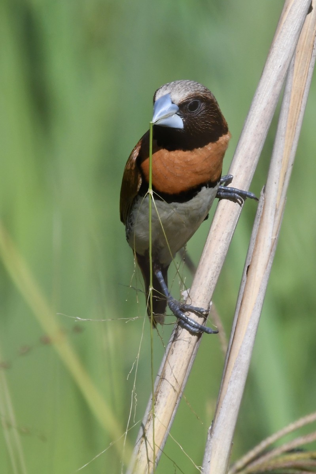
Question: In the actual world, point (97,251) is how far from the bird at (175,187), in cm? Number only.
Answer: 4.7

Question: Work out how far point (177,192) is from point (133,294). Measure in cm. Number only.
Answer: 5.3

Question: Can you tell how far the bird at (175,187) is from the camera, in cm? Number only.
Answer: 35.8

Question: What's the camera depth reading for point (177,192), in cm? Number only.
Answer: 35.9

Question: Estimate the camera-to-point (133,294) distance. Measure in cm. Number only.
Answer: 33.8

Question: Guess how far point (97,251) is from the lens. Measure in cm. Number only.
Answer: 34.1

